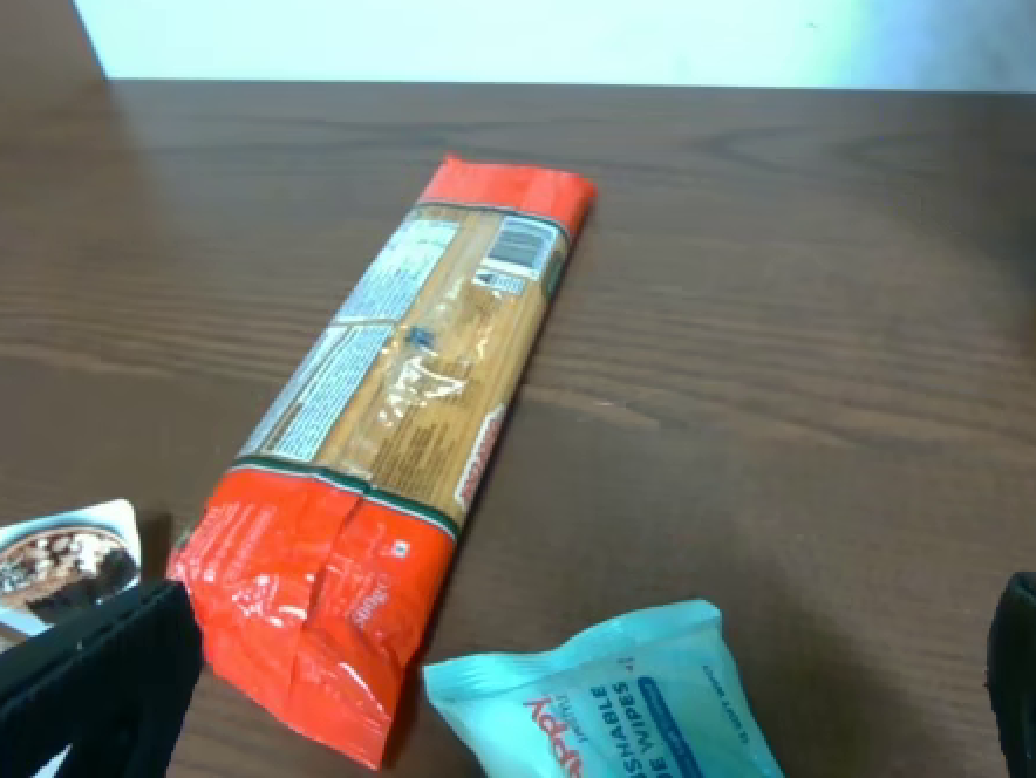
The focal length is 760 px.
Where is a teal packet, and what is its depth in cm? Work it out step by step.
Location: (622, 706)
Edges: (461, 737), (740, 687)
Span in pixels = √((740 − 461)² + (737 − 687)²) = 283 px
Physical span ≈ 7.1 cm
Distance = focal length × physical span ÷ span in pixels = 760 × 7.1 ÷ 283 = 19.1 cm
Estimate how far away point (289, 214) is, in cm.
45.4
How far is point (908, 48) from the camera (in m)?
0.52
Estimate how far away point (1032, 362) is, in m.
0.32
